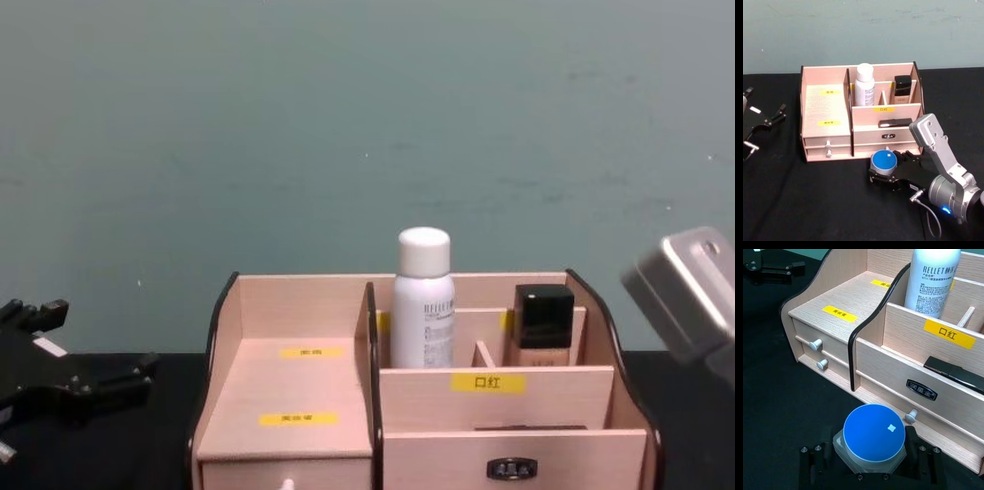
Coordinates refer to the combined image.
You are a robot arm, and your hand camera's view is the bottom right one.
Operator: From where this photo was taken, how far away is the facial cleanser at x=934, y=279? I need it in m. Just the number.
Robot: 0.187
Operator: How far away does the point at x=979, y=405 sit from the point where this was shot? I need it in m. Just the number.
Robot: 0.155
Operator: Compute the depth of the tiered storage box at x=851, y=294 in camera coordinates. I need it in m. Just the number.
Robot: 0.283
Operator: Please estimate how far the tiered storage box at x=851, y=294 lies from the facial cleanser at x=934, y=279. I need it in m. Just the number.
Robot: 0.129
Operator: Tell me: the watermelon frost at x=873, y=432 or the point at x=841, y=334, which is nearer the camera?
Robot: watermelon frost at x=873, y=432
Operator: For the log: distance between the point at x=759, y=325 and the watermelon frost at x=873, y=432? I need it in m. Just the number.
Robot: 0.322
Operator: what is the distance from camera to the point at x=759, y=325 minus the distance to the point at x=867, y=453
I need it in m. Just the number.
Robot: 0.215
Operator: Depth-wise, how much farther is the point at x=784, y=261 than the point at x=859, y=342? I need it in m. Just the number.
Robot: 0.415
